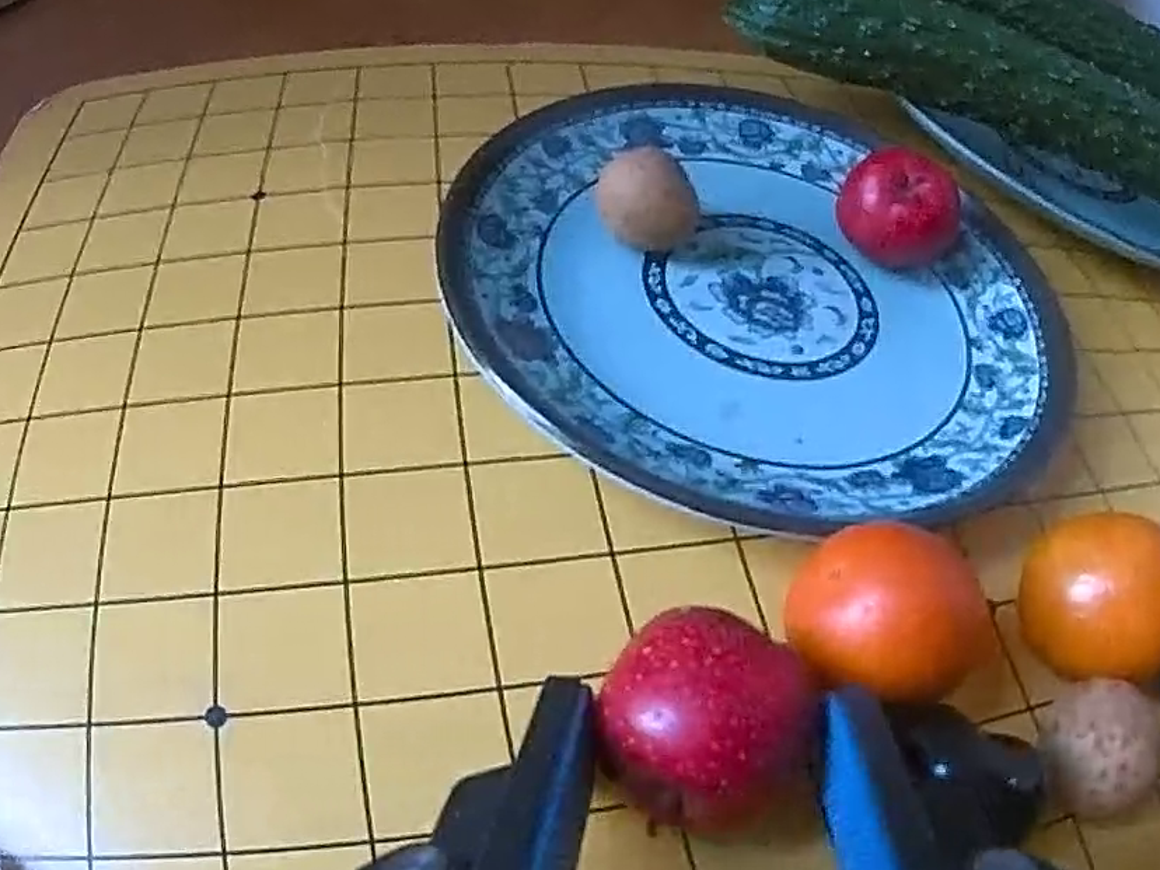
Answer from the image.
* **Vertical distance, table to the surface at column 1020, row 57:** 0.05 m
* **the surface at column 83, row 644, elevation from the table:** 0.00 m
